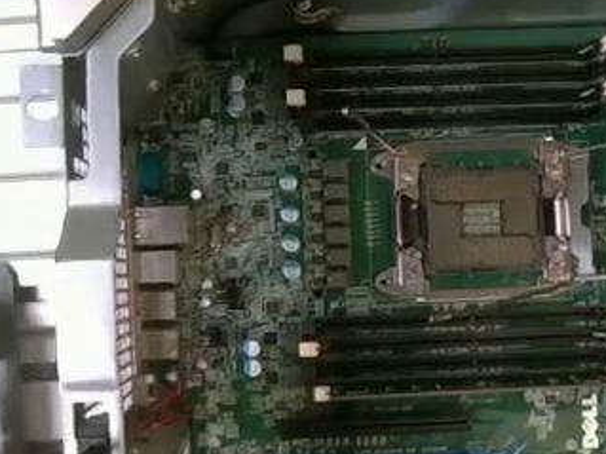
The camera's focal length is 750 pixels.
How far into the scene is the cpu socket @ 487,209, counting from the camera? Answer: ~35.4 centimeters
will need to grip the cpu socket @ 487,209, how wide is it Answer: ~8.5 centimeters
